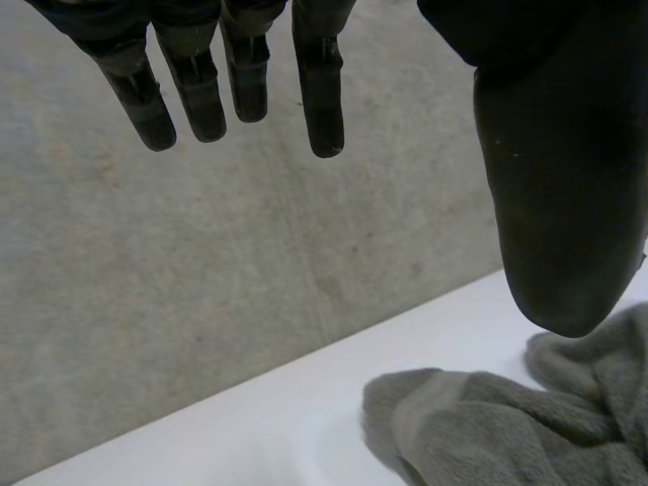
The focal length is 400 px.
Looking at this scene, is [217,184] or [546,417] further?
[217,184]

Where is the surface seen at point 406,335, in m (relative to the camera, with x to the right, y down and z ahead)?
(0.138, 0.151, 0.672)

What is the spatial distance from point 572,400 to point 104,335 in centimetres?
61.8

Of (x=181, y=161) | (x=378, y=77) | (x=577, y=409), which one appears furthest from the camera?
(x=378, y=77)

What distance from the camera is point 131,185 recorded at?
606 mm

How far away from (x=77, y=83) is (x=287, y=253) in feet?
1.325

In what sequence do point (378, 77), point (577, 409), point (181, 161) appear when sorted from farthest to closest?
point (378, 77), point (181, 161), point (577, 409)

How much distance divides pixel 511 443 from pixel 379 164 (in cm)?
52.8

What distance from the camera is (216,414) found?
59.7cm

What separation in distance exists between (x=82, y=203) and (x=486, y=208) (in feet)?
2.417

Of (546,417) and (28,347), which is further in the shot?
(28,347)

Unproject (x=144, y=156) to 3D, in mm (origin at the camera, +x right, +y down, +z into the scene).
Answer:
(-278, -138, 608)

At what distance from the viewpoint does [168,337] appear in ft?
2.100

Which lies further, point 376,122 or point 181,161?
point 376,122

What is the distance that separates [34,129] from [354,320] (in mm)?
589

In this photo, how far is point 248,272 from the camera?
67.4 centimetres

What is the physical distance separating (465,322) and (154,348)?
1.661 ft

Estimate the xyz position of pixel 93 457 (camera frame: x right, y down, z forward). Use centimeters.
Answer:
(-34.2, 31.2, 58.1)

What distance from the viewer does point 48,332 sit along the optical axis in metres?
0.585

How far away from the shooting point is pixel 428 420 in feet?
1.174

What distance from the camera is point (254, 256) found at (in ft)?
2.215

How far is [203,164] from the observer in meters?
0.637

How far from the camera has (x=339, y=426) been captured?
472mm
